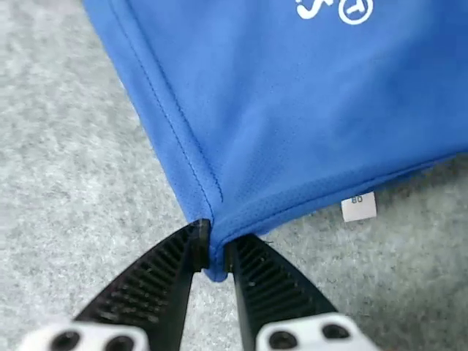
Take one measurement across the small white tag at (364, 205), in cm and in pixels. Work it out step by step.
True size ≈ 1.4 cm
Edges: (342, 211), (376, 203)
Size in pixels = √((376 − 342)² + (211 − 203)²) = 35 px
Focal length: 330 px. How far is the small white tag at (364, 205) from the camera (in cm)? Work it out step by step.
Depth = focal length × true size / size in pixels = 330 × 1.4 / 35 = 13.2 cm
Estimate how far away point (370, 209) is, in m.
0.139
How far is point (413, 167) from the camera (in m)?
0.121
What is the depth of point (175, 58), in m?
0.137
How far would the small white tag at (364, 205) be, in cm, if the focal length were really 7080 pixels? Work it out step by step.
Depth = focal length × true size / size in pixels = 7080 × 1.4 / 35 = 283.2 cm
